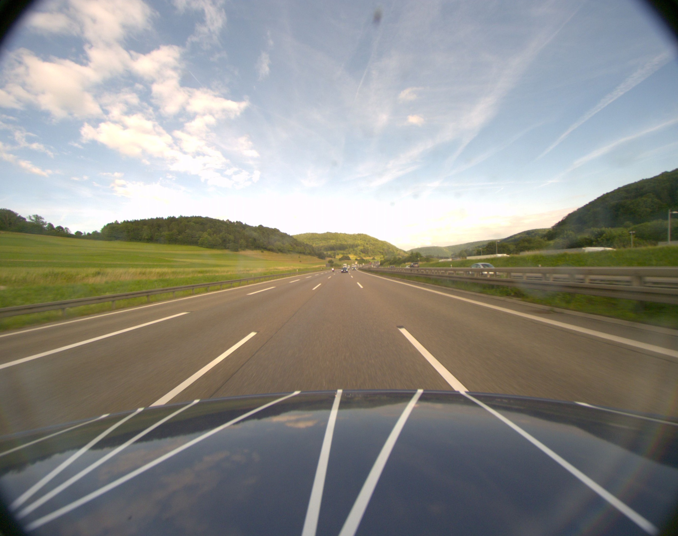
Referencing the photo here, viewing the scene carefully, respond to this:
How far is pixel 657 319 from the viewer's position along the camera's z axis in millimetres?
5254

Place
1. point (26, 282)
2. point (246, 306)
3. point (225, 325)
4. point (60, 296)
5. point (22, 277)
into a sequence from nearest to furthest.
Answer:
1. point (225, 325)
2. point (246, 306)
3. point (60, 296)
4. point (26, 282)
5. point (22, 277)

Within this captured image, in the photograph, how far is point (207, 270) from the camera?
5181 cm

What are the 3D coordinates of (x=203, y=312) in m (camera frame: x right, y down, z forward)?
(-5.71, 1.73, 9.93)

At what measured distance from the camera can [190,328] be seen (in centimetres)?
705

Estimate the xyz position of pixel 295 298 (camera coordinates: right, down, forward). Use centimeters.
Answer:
(-249, 153, 1326)

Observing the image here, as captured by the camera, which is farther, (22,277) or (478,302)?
(22,277)

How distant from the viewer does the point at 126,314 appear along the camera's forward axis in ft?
34.0

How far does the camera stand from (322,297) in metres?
13.3

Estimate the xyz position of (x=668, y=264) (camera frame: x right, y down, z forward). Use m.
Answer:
(27.82, -0.48, 20.21)

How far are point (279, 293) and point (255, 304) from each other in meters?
4.71

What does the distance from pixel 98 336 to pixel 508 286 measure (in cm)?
1387

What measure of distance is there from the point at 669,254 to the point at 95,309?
4160cm

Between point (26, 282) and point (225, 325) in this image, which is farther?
point (26, 282)

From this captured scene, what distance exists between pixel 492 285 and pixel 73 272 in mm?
43952

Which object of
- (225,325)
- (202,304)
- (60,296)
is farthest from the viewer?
(60,296)

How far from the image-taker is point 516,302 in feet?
31.1

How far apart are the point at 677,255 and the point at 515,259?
19.4m

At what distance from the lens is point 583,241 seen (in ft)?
246

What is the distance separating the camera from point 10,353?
557 cm

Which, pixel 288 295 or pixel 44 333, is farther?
pixel 288 295

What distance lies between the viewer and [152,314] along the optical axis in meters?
10.1

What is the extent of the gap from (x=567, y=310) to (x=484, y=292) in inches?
170
